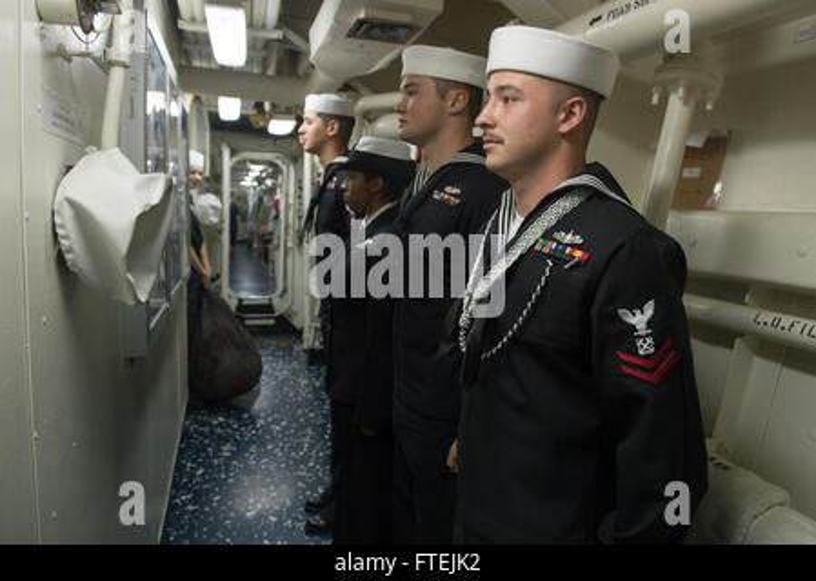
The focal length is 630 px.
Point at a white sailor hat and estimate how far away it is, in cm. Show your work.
Location: (553, 57)
Endpoints: (491, 42), (616, 73)
Size in pixels = √((616 - 491)² + (73 - 42)²) = 129 px
Real size ≈ 27.3 cm
Distance from the camera = focal length · real size / size in pixels = 630 · 27.3 / 129 = 133.3 cm
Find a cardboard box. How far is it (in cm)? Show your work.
Location: (700, 175)
Endpoints: (687, 209), (716, 137)
Size in pixels = √((716 - 687)² + (209 - 137)²) = 78 px
Real size ≈ 25.2 cm
Distance from the camera = focal length · real size / size in pixels = 630 · 25.2 / 78 = 203.5 cm
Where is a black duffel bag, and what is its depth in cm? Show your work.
Location: (222, 354)
Endpoints: (213, 293), (226, 400)
Size in pixels = √((226 - 213)² + (400 - 293)²) = 108 px
Real size ≈ 61.4 cm
Distance from the camera = focal length · real size / size in pixels = 630 · 61.4 / 108 = 358.2 cm
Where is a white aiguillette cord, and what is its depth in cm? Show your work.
Location: (511, 256)
Endpoints: (460, 347), (577, 191)
Size in pixels = √((577 - 460)² + (347 - 191)²) = 195 px
Real size ≈ 41.0 cm
Distance from the camera = focal length · real size / size in pixels = 630 · 41.0 / 195 = 132.5 cm
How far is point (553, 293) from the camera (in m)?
1.267
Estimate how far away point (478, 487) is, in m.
1.404
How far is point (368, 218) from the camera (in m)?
2.370
